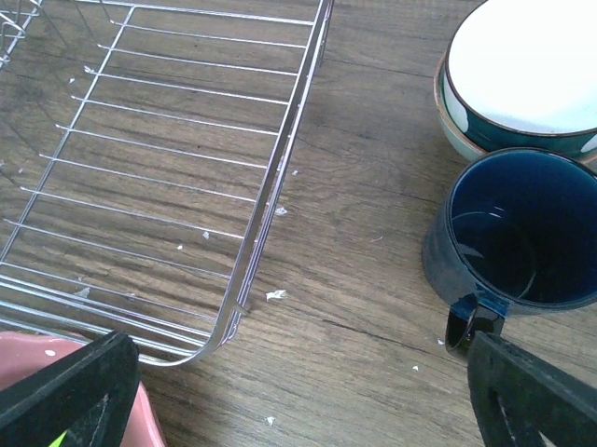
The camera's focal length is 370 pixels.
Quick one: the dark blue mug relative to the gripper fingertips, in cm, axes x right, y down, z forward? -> (15.2, -2.1, 16.4)
